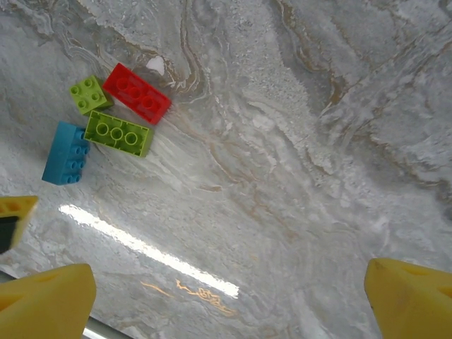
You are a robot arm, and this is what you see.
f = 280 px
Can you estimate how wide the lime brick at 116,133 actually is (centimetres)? 3.0 centimetres
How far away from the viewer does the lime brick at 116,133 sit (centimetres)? 28.9 centimetres
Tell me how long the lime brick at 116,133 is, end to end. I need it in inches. 2.6 inches
